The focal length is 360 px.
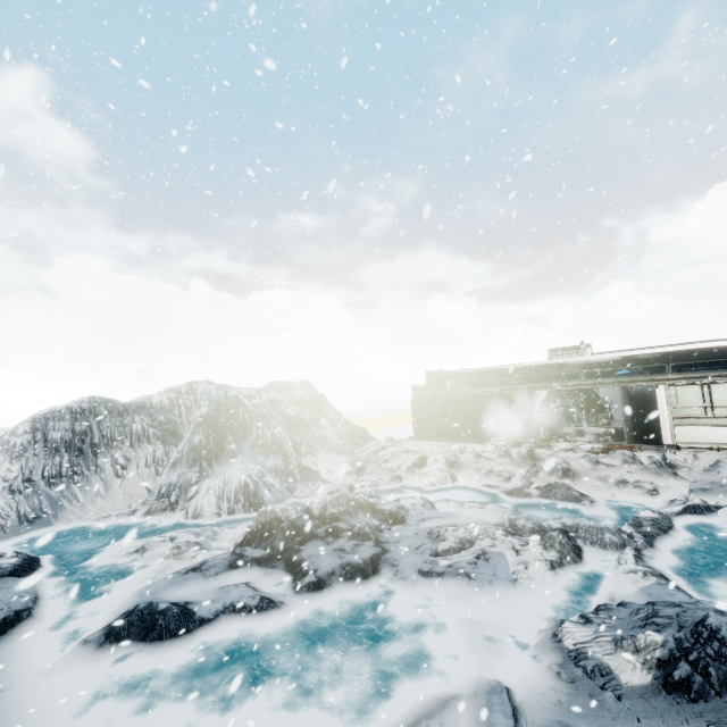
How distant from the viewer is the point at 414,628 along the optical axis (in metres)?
6.92

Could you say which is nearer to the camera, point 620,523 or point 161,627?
point 161,627

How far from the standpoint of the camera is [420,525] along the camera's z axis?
37.8 feet

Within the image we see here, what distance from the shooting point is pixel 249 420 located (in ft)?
69.9

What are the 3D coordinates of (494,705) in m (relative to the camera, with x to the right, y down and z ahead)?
(1.72, 4.48, 4.75)

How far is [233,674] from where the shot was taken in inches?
242

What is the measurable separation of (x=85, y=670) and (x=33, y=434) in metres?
15.0

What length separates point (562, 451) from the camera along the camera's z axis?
17.8 meters

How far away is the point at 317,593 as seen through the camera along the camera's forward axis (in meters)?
7.92

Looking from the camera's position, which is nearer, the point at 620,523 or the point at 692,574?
the point at 692,574

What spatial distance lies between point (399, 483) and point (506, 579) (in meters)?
9.41

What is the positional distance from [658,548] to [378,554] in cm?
693

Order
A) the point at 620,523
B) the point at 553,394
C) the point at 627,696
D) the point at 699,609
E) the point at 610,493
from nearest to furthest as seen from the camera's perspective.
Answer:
the point at 627,696 < the point at 699,609 < the point at 620,523 < the point at 610,493 < the point at 553,394

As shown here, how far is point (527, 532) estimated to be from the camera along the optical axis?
9.77 metres

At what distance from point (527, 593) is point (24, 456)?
2026cm

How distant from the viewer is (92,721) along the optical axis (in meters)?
5.25

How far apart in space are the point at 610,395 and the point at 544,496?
23.8ft

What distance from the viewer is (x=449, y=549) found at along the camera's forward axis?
362 inches

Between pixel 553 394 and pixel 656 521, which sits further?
pixel 553 394

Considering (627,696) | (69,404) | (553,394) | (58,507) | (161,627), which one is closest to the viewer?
(627,696)

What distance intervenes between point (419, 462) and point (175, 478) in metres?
11.7

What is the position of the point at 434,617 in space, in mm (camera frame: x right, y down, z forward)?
(1388, 4963, 7105)

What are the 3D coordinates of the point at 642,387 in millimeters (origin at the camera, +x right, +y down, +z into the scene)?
(12982, 1137, 16922)
